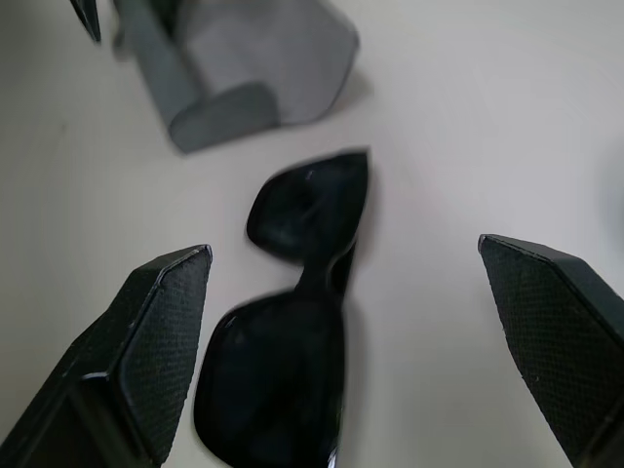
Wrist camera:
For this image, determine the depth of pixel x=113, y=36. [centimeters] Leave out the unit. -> 25.5
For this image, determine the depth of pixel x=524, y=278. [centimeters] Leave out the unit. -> 8.2
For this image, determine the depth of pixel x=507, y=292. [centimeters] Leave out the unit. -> 8.9
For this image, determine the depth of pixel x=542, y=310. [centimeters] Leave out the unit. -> 7.5
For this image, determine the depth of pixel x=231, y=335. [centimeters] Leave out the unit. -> 13.9
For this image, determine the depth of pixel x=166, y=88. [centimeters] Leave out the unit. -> 20.2
